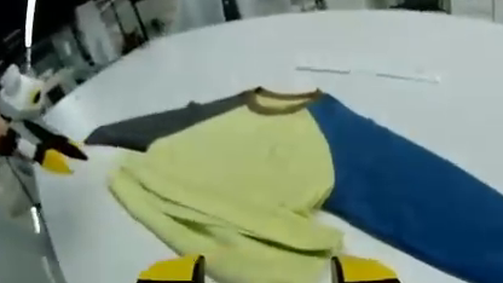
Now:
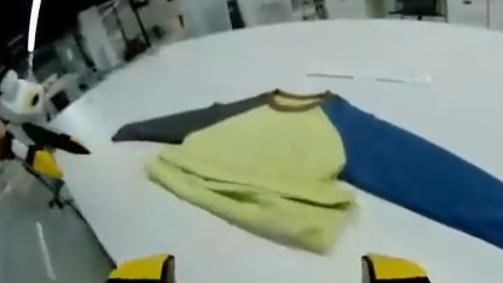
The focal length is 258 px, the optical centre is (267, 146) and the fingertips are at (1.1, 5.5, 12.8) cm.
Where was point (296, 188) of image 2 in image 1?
[268, 222]
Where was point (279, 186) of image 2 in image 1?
[245, 219]
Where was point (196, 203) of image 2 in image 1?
[152, 230]
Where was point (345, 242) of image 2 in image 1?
out of view
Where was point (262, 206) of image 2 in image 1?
[223, 243]
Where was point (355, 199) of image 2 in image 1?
[342, 238]
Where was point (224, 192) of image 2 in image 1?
[180, 220]
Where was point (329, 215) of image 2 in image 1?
[304, 265]
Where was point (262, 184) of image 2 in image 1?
[227, 213]
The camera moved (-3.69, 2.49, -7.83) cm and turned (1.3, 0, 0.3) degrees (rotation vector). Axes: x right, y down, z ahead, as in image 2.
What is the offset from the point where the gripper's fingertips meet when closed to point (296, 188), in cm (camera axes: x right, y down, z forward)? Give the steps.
Same point in image 1: (268, 222)
Lens distortion: small
With the camera's turn undone = (268, 222) rotated by (-1.3, 0, -0.3) degrees = (268, 228)
Parallax in y = 228 - 188 = 40 px
Pixels from centre = 228 - 146 = 82 px
Depth = (focal length × move down - pixels from centre × move ahead) / parallax = (258 × 2.49 - 82 × (-7.83)) / 40 = (642.42 - (-642.06)) / 40 = 1284.48 / 40 = 32.1 cm
Right of the camera = (x - centre x) × depth / focal length = (296 - 267) × 32.1 / 258 = 3.6 cm
Down from the camera = (y - centre y) × depth / focal length = (188 - 146) × 32.1 / 258 = 5.2 cm
From the fingertips = (right, down, depth) - fingertips = (3.6, 5.2, 32.1) - (1.1, 5.5, 12.8) = (2.5, -0.3, 19.3) cm
Is that point where the fingertips would close? no
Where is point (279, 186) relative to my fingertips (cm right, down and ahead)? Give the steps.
Same point in image 1: (245, 219)
Lens distortion: small
With the camera's turn undone = (245, 219) rotated by (-1.3, 0, -0.3) degrees = (245, 225)
Parallax in y = 225 - 186 = 39 px
Pixels from centre = 225 - 146 = 79 px
Depth = (focal length × move down - pixels from centre × move ahead) / parallax = (258 × 2.49 - 79 × (-7.83)) / 39 = (642.42 - (-618.57)) / 39 = 1260.99 / 39 = 32.3 cm
Right of the camera ≈ 1.5 cm
Down from the camera ≈ 5.2 cm
From the fingertips = (right, down, depth) - fingertips = (1.5, 5.2, 32.3) - (1.1, 5.5, 12.8) = (0.4, -0.3, 19.5) cm
Is that point where the fingertips would close? no
